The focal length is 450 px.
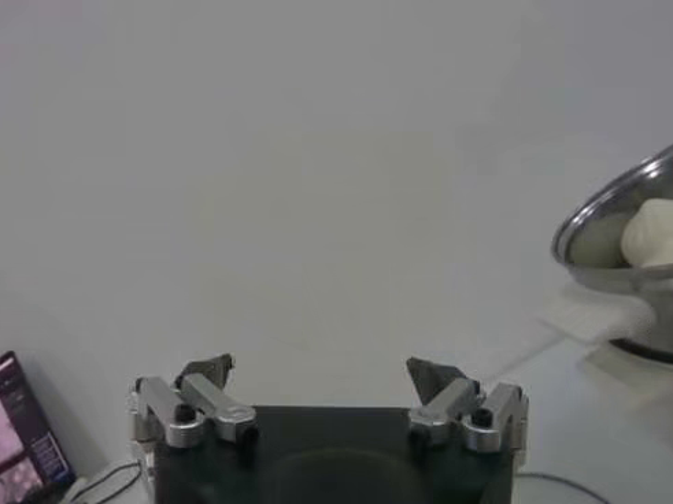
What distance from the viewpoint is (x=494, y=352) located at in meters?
0.70

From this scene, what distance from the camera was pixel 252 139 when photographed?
0.65 m

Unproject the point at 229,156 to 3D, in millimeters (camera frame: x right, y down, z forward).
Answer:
(-159, -141, 658)

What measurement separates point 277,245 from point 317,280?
79mm

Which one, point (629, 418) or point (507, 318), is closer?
point (629, 418)

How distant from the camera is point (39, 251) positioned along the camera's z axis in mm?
678

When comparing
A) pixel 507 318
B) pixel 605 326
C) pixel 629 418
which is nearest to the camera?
pixel 605 326

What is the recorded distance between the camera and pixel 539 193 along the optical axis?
664mm

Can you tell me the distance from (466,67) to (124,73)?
493 mm

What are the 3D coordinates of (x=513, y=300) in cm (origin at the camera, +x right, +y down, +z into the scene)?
(26.1, 7.2, 68.7)

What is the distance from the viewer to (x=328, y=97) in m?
0.65

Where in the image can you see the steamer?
(670, 259)

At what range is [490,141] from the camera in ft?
2.15

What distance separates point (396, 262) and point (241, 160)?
27.4cm

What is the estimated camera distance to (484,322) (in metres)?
0.69

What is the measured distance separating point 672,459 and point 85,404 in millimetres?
776

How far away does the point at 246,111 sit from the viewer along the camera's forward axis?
649 millimetres

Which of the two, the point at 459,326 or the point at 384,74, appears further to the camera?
the point at 459,326
